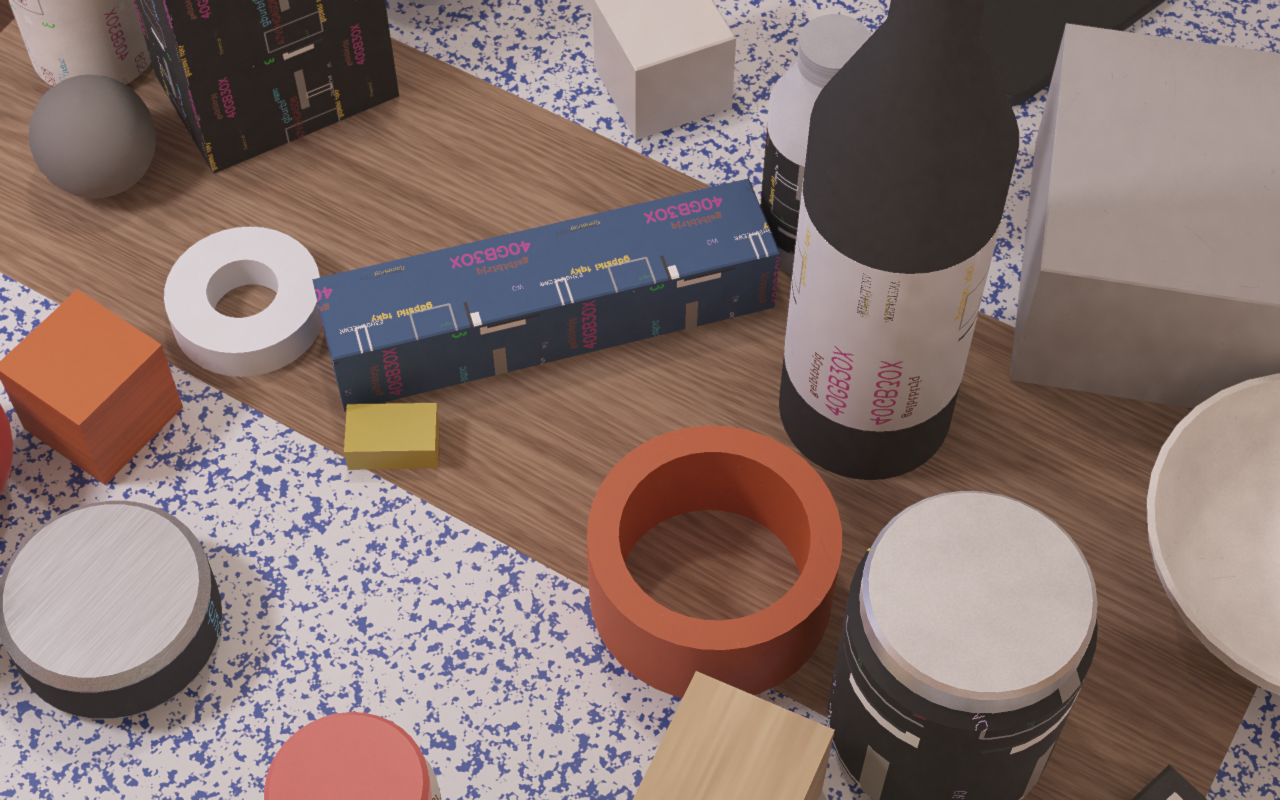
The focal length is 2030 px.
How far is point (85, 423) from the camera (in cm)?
83.1
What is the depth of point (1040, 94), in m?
0.99
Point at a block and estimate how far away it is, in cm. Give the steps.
Location: (391, 436)
Opposite edges: (345, 437), (438, 435)
Apparent span = sqrt((438 - 345)^2 + (437 - 435)^2) = 93 px
Physical span ≈ 4.0 cm
Distance from the camera = focal length * physical span / apparent span = 2030 * 4.0 / 93 = 87.3 cm
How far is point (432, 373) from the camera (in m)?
0.88
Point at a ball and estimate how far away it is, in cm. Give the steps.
Location: (92, 136)
Opposite edges: (29, 136), (155, 136)
Apparent span = 155 - 29 = 126 px
Physical span ≈ 5.5 cm
Distance from the camera = focal length * physical span / apparent span = 2030 * 5.5 / 126 = 88.6 cm
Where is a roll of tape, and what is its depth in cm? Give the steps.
Location: (725, 485)
Opposite edges: (709, 426), (720, 680)
Apparent span = sqrt((720 - 709)^2 + (680 - 426)^2) = 254 px
Physical span ≈ 10.5 cm
Distance from the camera = focal length * physical span / apparent span = 2030 * 10.5 / 254 = 83.9 cm
